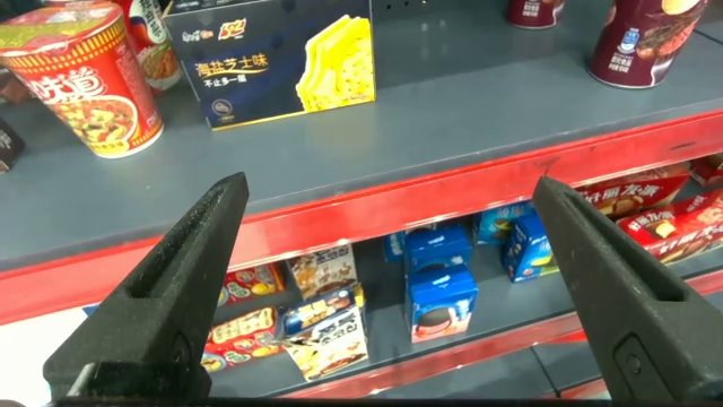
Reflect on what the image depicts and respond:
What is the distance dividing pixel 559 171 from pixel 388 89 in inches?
7.01

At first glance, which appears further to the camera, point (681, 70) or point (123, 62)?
point (681, 70)

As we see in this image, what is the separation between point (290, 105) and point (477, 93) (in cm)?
18.0

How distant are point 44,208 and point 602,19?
62.4cm

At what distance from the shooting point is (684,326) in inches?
2.83

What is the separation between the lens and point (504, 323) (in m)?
0.631

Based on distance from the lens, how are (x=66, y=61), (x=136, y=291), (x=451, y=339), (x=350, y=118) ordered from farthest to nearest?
1. (x=451, y=339)
2. (x=350, y=118)
3. (x=66, y=61)
4. (x=136, y=291)

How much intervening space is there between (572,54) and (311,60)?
288 mm

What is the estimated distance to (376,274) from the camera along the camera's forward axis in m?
0.698

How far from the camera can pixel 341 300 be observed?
1.640 ft

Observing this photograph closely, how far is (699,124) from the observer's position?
330 millimetres

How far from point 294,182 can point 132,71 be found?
16.3 centimetres

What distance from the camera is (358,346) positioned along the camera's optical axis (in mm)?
554

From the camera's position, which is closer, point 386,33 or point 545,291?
point 386,33

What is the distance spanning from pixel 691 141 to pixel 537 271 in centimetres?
38.0

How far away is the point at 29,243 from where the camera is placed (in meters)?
0.272

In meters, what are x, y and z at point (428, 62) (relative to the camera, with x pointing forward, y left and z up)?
(0.410, -0.072, 0.161)

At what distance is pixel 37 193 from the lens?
0.308 m

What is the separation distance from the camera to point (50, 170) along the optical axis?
1.072ft

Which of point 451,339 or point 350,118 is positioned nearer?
point 350,118

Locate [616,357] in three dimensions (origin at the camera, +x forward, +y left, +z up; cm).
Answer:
(8.5, -5.8, -3.4)

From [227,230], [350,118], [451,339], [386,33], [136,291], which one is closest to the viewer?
[136,291]

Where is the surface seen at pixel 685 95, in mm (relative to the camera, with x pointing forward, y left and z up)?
(340, -295, 104)
